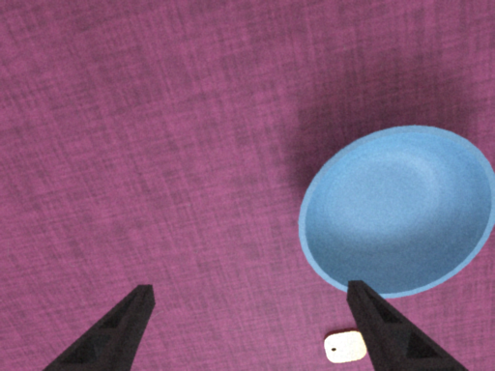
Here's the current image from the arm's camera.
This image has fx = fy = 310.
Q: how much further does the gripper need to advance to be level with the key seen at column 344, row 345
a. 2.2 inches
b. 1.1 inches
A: a.
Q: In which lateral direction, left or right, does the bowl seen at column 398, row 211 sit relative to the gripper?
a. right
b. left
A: a.
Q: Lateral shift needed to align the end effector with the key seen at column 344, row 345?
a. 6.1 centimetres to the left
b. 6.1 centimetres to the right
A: b.
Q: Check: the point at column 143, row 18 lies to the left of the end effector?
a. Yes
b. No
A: a.
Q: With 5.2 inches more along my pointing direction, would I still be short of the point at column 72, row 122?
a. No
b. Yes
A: a.
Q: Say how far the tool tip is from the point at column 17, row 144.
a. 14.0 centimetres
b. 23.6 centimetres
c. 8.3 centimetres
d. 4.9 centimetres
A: a.
